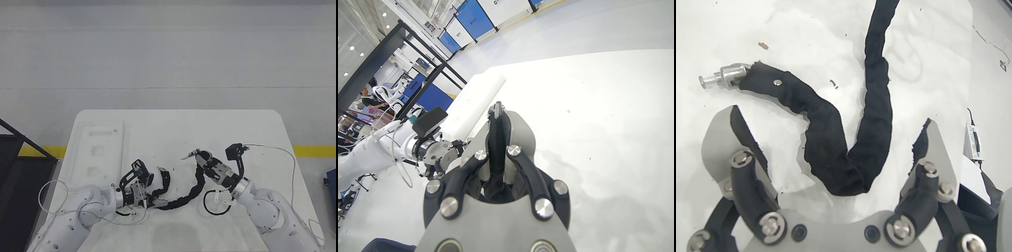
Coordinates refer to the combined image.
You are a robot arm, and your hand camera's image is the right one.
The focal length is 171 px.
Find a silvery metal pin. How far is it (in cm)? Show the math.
Position in the image: (721, 77)
Endpoints: (701, 84), (747, 71)
Apparent size = √((747 - 701)² + (84 - 71)²) = 48 px
True size ≈ 3.8 cm
Depth = focal length · true size / apparent size = 171 · 3.8 / 48 = 13.5 cm
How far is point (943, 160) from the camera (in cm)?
8.8
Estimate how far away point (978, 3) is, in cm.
226.0
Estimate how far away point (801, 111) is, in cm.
16.4
